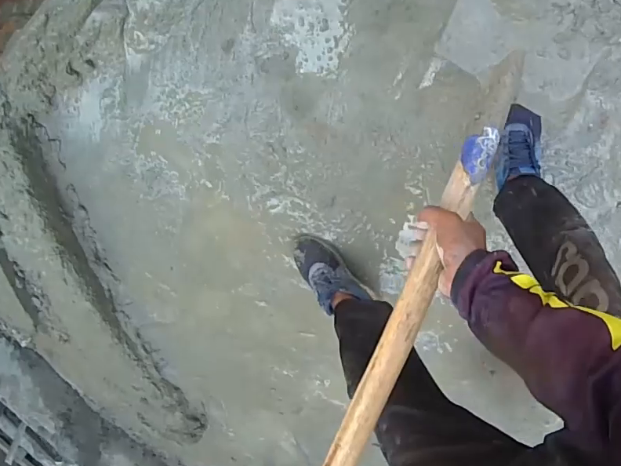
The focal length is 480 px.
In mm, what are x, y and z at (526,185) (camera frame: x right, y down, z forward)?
(388, -81, 807)

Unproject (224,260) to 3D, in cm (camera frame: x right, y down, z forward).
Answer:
(-22.2, 7.2, 122.6)

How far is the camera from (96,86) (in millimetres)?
1037

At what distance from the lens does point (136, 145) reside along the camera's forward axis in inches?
43.06

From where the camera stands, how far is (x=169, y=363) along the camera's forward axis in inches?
57.32

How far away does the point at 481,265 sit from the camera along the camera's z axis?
456mm

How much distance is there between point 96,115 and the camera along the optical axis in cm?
107.1

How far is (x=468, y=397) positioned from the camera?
144.7 centimetres

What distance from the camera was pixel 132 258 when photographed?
1251 mm

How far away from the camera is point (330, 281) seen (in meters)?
1.06

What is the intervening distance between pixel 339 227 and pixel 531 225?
48.4 centimetres

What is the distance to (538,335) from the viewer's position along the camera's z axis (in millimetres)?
377

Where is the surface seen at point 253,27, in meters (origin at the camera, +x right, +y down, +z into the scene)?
(-0.131, -0.397, 0.903)
